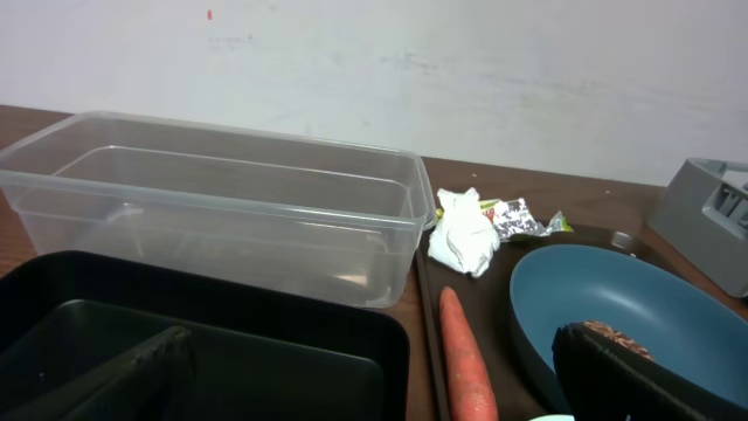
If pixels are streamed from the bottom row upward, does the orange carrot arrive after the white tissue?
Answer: no
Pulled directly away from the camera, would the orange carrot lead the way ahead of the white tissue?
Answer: no
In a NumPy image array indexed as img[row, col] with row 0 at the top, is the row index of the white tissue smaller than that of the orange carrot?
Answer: yes
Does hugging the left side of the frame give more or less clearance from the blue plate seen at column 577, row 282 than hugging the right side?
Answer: more
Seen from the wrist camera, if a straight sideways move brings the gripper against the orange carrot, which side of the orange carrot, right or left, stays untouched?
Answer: right
